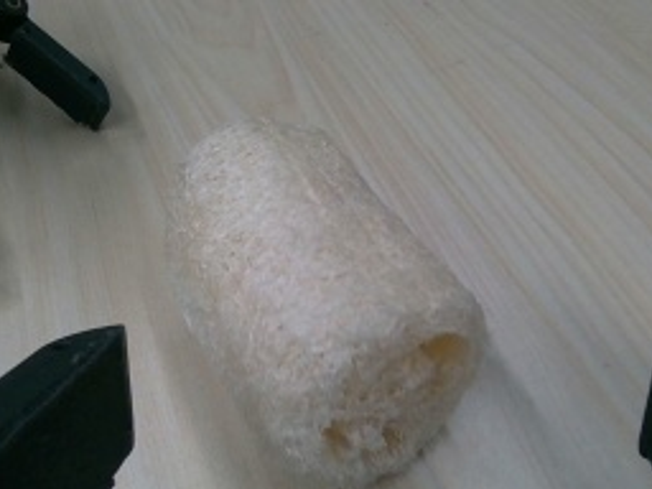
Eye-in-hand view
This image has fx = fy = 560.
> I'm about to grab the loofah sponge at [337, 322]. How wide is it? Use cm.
roughly 5.5cm
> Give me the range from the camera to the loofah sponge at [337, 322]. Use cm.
11.4cm or so.
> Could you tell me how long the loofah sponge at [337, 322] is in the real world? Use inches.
Around 3.8in, longest side.
